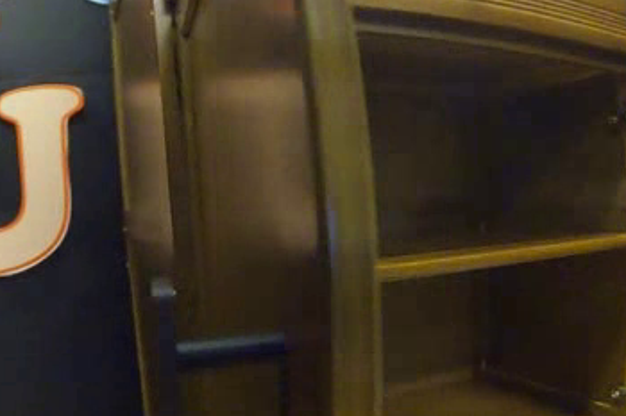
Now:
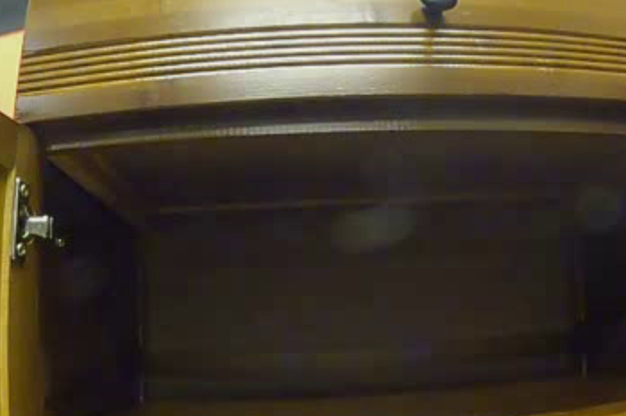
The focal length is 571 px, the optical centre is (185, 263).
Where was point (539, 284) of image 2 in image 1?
[448, 162]
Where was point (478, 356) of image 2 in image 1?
[405, 216]
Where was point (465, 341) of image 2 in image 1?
[395, 204]
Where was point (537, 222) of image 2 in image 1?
[448, 113]
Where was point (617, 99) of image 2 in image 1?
[563, 39]
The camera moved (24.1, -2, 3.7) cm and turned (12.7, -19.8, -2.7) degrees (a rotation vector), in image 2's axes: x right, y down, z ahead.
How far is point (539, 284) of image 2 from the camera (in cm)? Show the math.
Same point in image 1: (448, 162)
Lens distortion: too large to triangulate
Depth ≈ 61.9 cm
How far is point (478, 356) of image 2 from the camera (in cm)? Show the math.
Same point in image 1: (405, 216)
Lens distortion: too large to triangulate
Depth ≈ 62.7 cm
